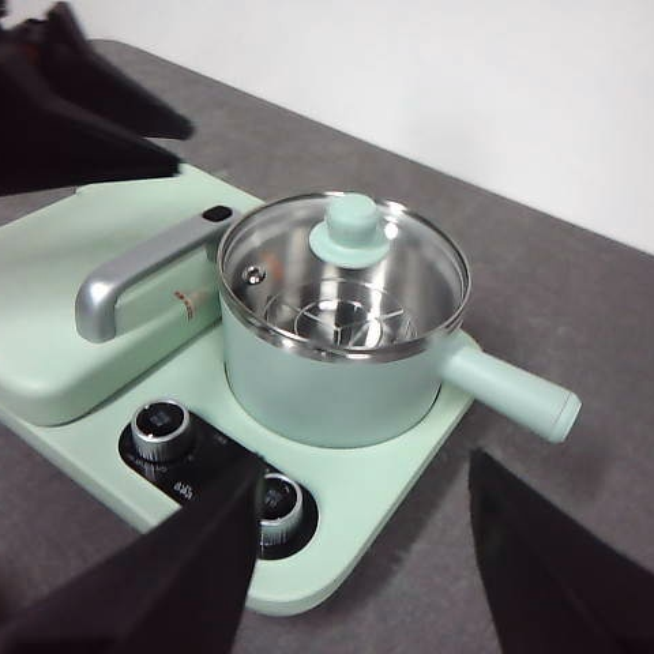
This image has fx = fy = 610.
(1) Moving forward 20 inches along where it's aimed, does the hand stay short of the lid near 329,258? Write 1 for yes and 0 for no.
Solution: 0
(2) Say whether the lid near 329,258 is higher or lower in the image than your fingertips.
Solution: higher
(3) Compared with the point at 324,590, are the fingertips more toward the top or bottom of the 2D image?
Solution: top
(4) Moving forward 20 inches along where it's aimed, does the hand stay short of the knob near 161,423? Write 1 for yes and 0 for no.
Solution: 0
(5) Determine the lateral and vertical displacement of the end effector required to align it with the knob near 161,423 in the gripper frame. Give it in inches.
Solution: left by 4.7 inches, down by 4.4 inches
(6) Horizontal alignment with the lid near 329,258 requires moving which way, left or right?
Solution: left
